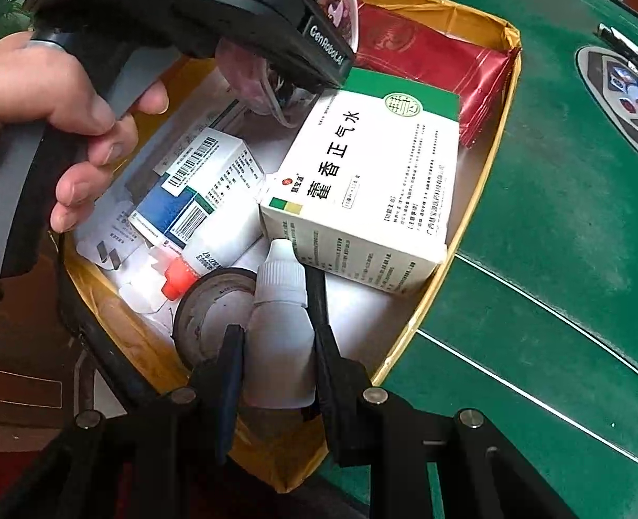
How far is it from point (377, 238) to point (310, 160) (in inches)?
1.66

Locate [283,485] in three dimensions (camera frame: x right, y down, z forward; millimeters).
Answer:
(-10, 80, 95)

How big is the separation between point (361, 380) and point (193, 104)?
240 millimetres

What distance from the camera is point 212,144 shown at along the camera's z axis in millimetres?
167

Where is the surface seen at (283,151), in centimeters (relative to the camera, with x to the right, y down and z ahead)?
(-2.2, -6.9, 20.0)

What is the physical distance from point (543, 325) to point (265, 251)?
156 mm

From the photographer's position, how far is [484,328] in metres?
0.144

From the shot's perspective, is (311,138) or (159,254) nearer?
(311,138)

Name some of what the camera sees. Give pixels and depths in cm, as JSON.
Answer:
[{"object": "white dropper bottle", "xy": [282, 330], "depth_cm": 11.1}, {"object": "yellow box", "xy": [359, 332], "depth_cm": 15.2}]

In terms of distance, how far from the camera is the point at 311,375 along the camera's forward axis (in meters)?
0.110

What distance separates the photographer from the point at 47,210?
8.6 centimetres

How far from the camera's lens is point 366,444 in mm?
69

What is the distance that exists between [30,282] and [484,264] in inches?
43.00

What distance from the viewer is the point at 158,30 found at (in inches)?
3.03

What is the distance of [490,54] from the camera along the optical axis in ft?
0.501

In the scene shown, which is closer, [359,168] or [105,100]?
[105,100]

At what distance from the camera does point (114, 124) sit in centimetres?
9.3

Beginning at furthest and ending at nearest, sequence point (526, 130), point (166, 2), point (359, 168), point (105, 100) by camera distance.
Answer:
point (526, 130) → point (359, 168) → point (105, 100) → point (166, 2)
